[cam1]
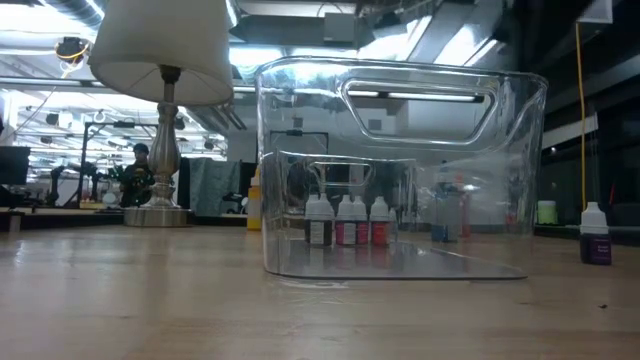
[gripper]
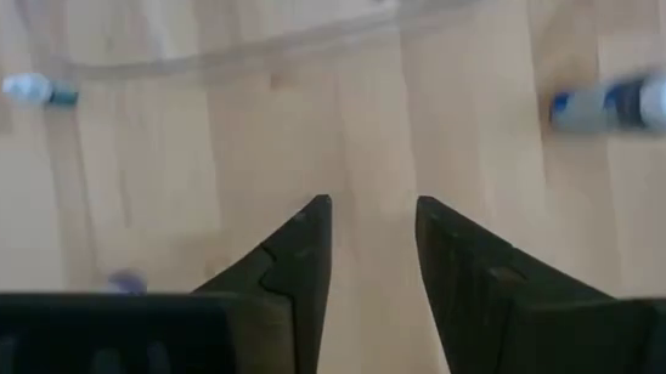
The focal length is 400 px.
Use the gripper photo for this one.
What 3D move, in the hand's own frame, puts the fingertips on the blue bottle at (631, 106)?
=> You'd move 137 millimeters right, 9 millimeters up and 100 millimeters forward.
